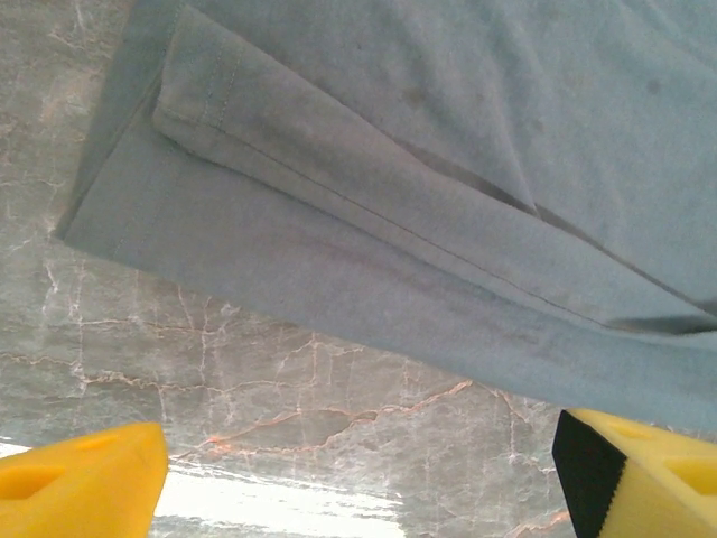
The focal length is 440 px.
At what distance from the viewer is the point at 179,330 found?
173mm

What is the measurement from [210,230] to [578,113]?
0.199m

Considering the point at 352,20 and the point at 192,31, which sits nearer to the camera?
the point at 192,31

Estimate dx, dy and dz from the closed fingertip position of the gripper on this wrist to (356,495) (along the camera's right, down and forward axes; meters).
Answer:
(0.001, 0.069, 0.108)

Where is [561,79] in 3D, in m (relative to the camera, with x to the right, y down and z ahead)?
(0.110, -0.100, 0.230)

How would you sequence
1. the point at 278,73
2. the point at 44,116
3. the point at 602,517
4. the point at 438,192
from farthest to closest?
the point at 438,192
the point at 278,73
the point at 44,116
the point at 602,517

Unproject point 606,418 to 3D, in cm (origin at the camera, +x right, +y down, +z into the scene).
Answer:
(4.9, 2.9, 8.5)

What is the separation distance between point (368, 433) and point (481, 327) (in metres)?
0.075

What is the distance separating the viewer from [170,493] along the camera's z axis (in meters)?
0.175

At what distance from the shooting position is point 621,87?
0.244m

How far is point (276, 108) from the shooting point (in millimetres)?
182

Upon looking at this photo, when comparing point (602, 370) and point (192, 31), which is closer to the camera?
point (192, 31)

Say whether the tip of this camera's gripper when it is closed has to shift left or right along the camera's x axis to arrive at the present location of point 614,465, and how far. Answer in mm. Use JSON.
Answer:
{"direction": "right", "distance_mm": 41}

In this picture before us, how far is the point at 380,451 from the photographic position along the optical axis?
204 mm

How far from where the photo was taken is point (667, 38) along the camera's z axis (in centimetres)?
25.3

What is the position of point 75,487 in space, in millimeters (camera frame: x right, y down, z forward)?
(-42, 32, 65)

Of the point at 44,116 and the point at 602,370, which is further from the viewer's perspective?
the point at 602,370

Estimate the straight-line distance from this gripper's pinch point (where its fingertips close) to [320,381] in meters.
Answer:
0.102

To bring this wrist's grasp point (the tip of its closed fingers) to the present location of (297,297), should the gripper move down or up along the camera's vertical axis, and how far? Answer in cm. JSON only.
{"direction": "up", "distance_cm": 2.3}

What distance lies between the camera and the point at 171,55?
0.168 metres

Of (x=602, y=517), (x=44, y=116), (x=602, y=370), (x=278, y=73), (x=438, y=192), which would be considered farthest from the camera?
(x=602, y=370)

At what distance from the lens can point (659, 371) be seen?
26.2 cm

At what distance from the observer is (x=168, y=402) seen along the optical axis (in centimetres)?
17.3

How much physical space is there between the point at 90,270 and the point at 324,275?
0.090 m

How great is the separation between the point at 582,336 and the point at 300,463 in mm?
164

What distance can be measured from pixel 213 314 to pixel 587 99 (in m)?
0.222

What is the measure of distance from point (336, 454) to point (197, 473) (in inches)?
2.33
